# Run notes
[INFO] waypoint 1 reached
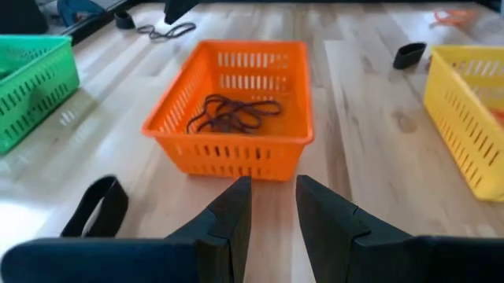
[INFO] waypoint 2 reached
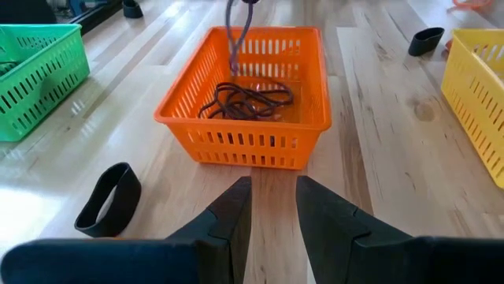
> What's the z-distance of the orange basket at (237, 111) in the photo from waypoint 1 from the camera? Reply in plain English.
Estimated at 265 mm.
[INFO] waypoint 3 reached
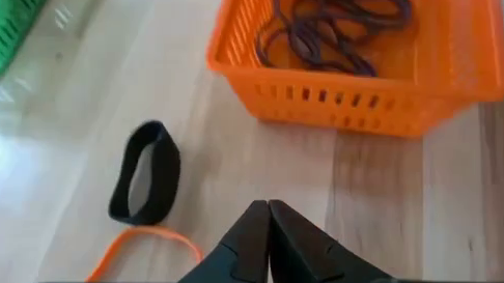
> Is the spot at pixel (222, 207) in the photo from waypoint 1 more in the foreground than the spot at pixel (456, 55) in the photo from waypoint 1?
yes
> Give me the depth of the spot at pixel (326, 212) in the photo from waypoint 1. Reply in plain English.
It's roughly 73 mm from the lens.
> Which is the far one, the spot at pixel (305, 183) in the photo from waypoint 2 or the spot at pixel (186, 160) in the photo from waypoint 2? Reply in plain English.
It's the spot at pixel (186, 160) in the photo from waypoint 2.
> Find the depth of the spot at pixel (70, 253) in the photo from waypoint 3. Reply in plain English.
162 mm from the camera.
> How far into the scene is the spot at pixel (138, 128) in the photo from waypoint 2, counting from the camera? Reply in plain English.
I'd estimate 244 mm.
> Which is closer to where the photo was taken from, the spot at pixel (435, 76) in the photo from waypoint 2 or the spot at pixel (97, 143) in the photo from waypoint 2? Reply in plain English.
That would be the spot at pixel (97, 143) in the photo from waypoint 2.
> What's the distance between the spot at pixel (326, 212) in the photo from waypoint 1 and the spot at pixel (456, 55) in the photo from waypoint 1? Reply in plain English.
I'd say 265 mm.
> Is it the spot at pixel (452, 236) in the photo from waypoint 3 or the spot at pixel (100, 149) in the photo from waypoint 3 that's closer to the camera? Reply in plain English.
The spot at pixel (452, 236) in the photo from waypoint 3 is the nearer one.
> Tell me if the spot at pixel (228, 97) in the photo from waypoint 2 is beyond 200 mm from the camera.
yes
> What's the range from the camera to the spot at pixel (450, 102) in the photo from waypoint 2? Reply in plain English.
245 mm or so.
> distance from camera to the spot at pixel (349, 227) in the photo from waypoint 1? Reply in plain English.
It's about 63 mm away.
